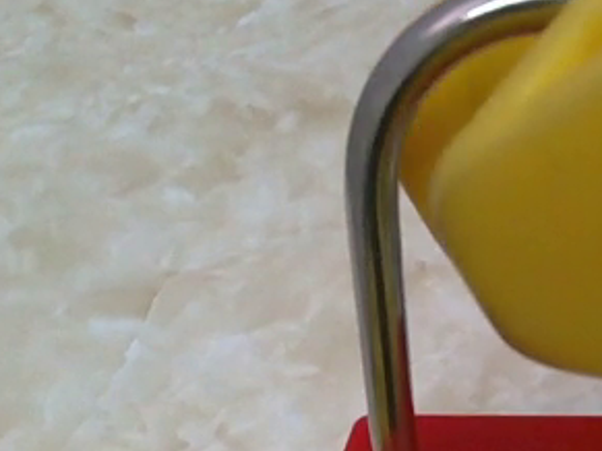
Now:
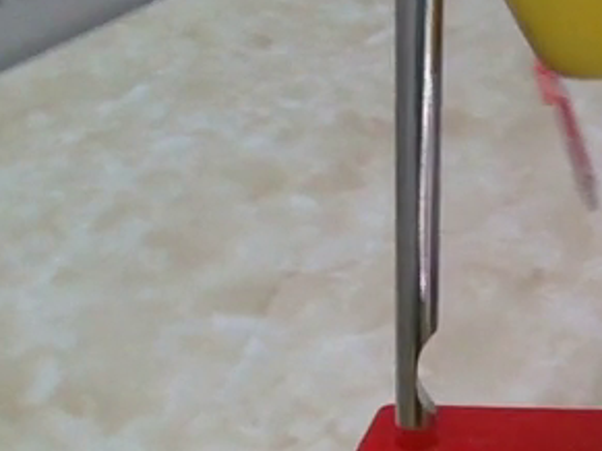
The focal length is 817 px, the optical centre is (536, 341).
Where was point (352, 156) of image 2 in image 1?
[229, 146]
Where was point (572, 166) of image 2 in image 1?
hidden
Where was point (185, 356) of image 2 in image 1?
[62, 363]
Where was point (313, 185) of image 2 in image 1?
[189, 178]
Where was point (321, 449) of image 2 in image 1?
out of view
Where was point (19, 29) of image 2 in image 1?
out of view
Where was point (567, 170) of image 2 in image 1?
hidden
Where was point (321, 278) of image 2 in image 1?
[203, 276]
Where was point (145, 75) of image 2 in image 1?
out of view
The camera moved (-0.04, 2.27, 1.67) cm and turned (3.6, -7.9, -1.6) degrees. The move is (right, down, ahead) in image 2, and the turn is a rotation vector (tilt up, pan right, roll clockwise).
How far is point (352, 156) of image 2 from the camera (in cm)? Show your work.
In image 1: (229, 146)
Lens distortion: small
Corrected for the turn = (229, 146) rotated by (-3.6, 7.9, 1.6) degrees = (359, 200)
Disparity in y = 200 - 156 = 44 px
Pixels from centre = 200 - 341 = -141 px
Depth = (focal length * move down - pixels from centre * move ahead) / disparity = (817 * 2.27 - (-141) * 1.67) / 44 = (1854.59 - (-235.47)) / 44 = 2090.06 / 44 = 47.5 cm
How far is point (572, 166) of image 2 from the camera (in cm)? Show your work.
In image 1: hidden, so can't triangulate
Depth by eye ~ 48.2 cm
